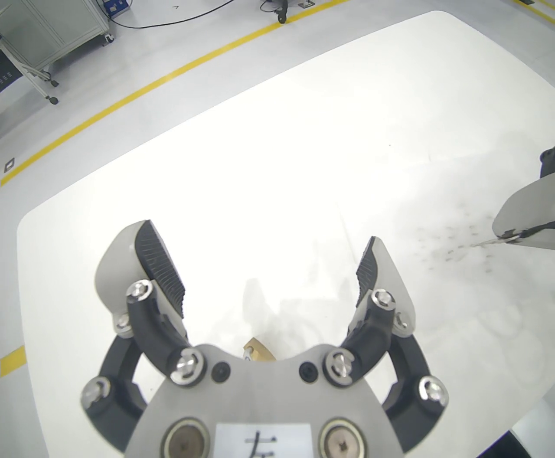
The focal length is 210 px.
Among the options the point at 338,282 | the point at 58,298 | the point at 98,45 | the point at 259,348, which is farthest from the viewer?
the point at 98,45

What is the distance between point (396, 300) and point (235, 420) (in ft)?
0.244

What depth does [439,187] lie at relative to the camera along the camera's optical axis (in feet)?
0.880

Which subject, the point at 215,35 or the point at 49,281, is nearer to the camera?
the point at 49,281

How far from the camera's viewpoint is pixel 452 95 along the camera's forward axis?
0.312m

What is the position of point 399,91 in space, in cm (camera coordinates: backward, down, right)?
(-32.6, -22.5, 21.2)

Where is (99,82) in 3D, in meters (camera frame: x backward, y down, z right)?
(-1.733, -1.312, -1.529)

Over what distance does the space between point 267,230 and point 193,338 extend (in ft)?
0.537

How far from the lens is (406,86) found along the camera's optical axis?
328 mm

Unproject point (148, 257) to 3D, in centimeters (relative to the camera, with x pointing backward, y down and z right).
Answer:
(-8.9, 1.3, -5.3)

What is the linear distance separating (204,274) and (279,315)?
111mm

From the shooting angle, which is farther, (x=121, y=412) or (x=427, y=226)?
(x=427, y=226)

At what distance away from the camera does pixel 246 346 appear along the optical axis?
0.213 meters

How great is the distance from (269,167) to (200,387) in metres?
0.292

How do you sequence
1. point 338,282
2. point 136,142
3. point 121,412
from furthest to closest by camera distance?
point 136,142 → point 338,282 → point 121,412

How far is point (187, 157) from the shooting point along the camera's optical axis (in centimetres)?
34.0

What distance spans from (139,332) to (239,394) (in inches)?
1.46

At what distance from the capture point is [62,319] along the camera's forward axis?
277 millimetres

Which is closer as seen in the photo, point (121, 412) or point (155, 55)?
point (121, 412)

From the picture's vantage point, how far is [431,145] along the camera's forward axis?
0.289m

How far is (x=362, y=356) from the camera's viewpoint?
65 mm

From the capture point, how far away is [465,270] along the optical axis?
0.233 meters

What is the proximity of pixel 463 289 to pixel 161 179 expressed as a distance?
1.447 feet
